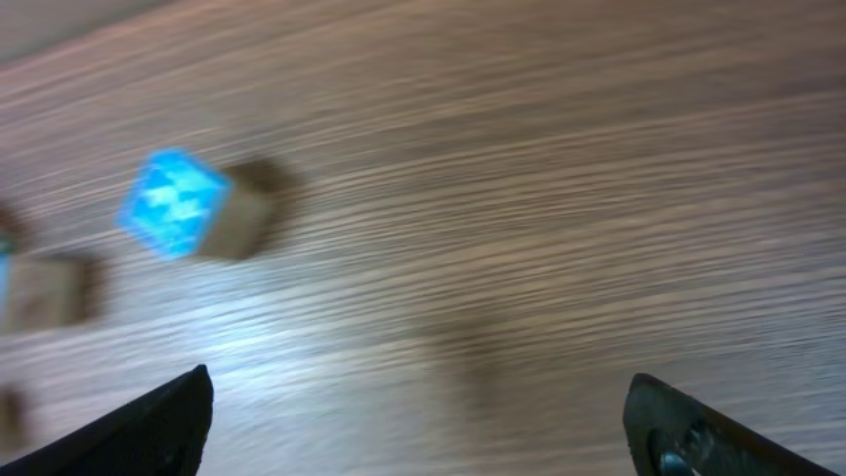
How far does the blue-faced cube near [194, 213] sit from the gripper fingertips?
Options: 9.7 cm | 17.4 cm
9.7 cm
